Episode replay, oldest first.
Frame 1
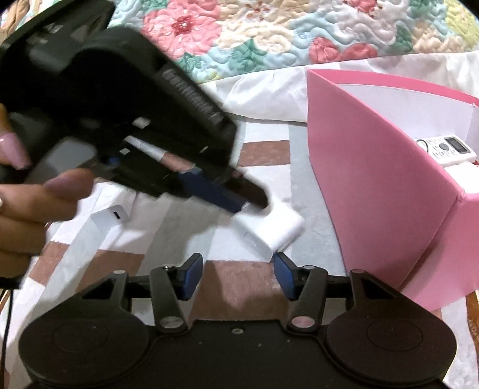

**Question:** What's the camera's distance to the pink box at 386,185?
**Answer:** 76 millimeters

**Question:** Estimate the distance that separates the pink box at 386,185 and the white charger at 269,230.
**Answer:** 92 millimeters

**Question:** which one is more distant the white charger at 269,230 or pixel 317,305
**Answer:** the white charger at 269,230

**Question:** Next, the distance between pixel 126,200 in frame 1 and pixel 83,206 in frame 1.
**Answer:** 124 millimeters

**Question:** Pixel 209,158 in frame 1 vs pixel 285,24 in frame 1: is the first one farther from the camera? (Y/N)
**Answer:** N

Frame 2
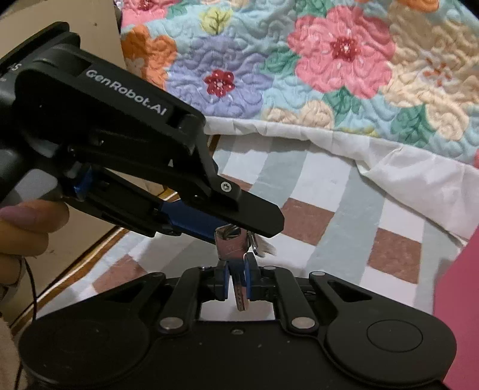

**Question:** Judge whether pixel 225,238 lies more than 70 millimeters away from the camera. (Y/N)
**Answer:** Y

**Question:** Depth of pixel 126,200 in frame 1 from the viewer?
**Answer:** 245 millimeters

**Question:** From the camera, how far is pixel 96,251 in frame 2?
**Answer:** 288 millimeters

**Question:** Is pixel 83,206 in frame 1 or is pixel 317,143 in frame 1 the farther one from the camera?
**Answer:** pixel 83,206 in frame 1

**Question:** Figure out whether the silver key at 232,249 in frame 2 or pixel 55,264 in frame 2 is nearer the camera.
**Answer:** the silver key at 232,249 in frame 2

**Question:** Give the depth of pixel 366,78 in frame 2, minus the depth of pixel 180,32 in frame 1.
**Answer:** -70 millimeters

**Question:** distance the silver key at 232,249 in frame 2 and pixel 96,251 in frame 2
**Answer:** 276 millimeters

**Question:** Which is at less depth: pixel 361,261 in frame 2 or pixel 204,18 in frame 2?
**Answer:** pixel 361,261 in frame 2

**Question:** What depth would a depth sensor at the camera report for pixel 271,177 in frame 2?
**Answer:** 346 millimeters

